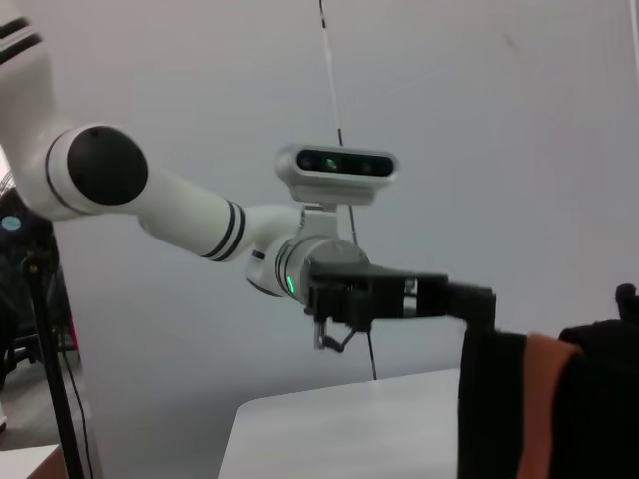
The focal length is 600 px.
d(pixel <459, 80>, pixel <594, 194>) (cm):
24.3
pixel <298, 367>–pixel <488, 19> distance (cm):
53.7
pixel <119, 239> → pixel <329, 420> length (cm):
37.4
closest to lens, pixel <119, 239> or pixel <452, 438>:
pixel <452, 438>
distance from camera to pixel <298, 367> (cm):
85.9
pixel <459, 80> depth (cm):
80.6
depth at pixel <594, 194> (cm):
83.4
